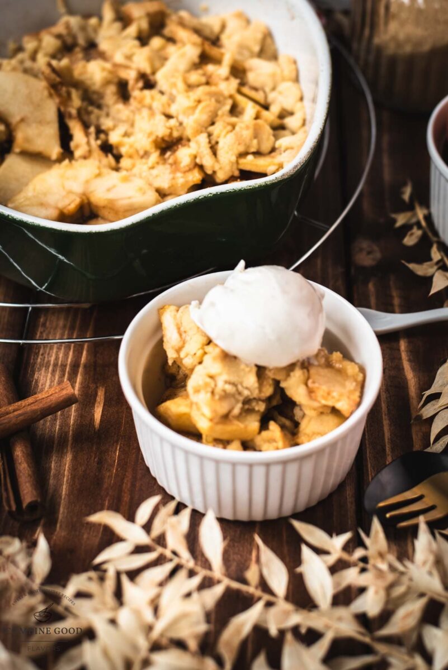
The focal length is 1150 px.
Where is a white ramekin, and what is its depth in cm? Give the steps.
Pixel: (248, 469)
Edges: (133, 412), (360, 436)
Span in pixels = √((360 - 133)² + (436 - 412)²) = 228 px
Physical span ≈ 8.2 cm
Depth = focal length × physical span / span in pixels = 1150 × 8.2 / 228 = 41.4 cm
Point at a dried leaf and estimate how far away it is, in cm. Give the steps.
Pixel: (316, 577)
Edges: (305, 545), (326, 607)
Span in pixels = √((326 - 305)² + (607 - 545)²) = 65 px
Physical span ≈ 2.2 cm
Depth = focal length × physical span / span in pixels = 1150 × 2.2 / 65 = 38.9 cm
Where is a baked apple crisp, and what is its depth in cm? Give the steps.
Pixel: (250, 391)
Edges: (165, 375), (353, 411)
Span in pixels = √((353 - 165)² + (411 - 375)²) = 191 px
Physical span ≈ 6.8 cm
Depth = focal length × physical span / span in pixels = 1150 × 6.8 / 191 = 40.9 cm
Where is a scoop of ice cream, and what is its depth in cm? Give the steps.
Pixel: (263, 315)
Edges: (189, 306), (324, 324)
Span in pixels = √((324 - 189)² + (324 - 306)²) = 136 px
Physical span ≈ 4.8 cm
Depth = focal length × physical span / span in pixels = 1150 × 4.8 / 136 = 40.6 cm
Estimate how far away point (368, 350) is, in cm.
42.4
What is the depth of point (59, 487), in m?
0.442
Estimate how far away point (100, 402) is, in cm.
47.5
